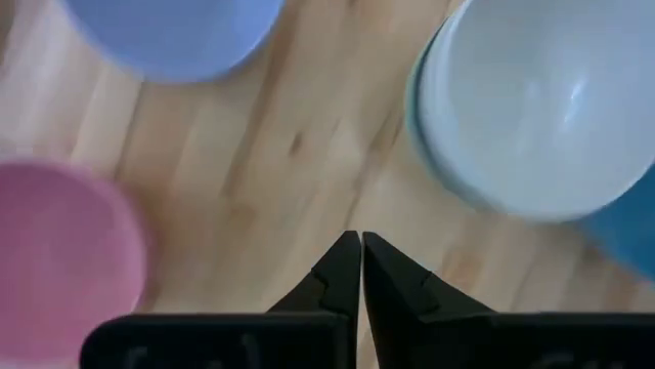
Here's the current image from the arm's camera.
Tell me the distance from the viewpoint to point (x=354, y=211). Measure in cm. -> around 31.2 cm
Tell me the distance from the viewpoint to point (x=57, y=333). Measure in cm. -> around 26.1 cm
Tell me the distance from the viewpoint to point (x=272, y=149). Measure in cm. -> around 30.1 cm
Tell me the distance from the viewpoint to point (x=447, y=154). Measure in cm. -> around 19.0 cm
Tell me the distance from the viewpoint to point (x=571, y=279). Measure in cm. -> around 33.5 cm
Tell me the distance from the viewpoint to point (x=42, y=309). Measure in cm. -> around 27.4 cm
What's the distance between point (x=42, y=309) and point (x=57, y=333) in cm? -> around 3.1 cm
